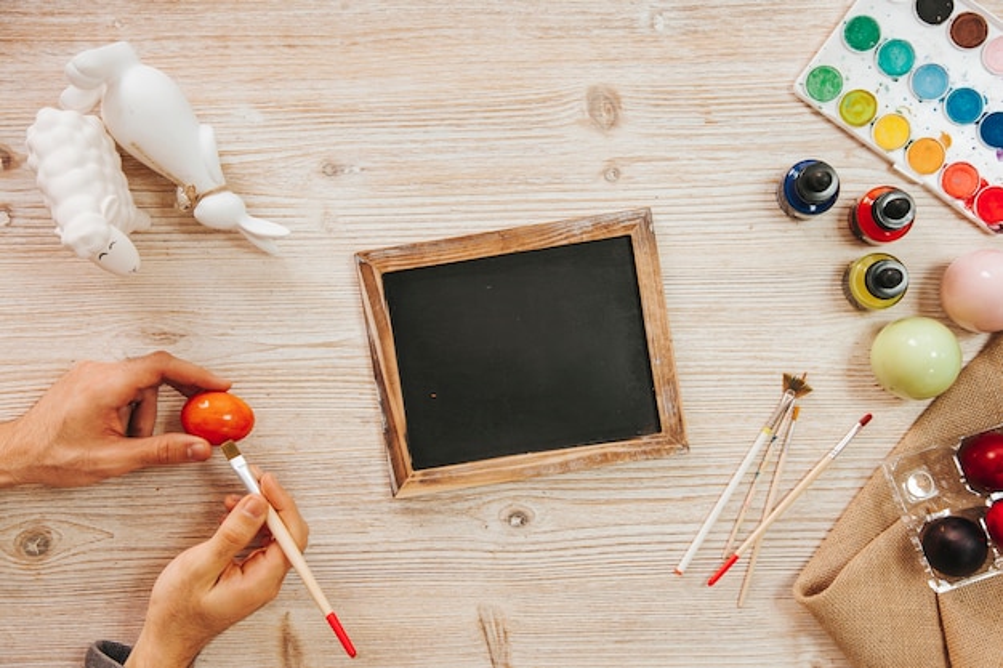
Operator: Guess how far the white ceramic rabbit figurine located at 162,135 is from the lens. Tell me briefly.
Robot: Maybe 80.5 centimeters.
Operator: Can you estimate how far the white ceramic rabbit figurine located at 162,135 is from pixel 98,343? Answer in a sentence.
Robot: They're about 19.5 centimeters apart.
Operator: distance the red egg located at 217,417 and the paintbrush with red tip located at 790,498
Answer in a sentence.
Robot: It comes to 45.0 centimeters.
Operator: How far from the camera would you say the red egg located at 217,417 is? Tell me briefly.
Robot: Somewhere near 85.1 centimeters.
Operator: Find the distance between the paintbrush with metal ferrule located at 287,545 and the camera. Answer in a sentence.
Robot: I'd say 84.5 centimeters.
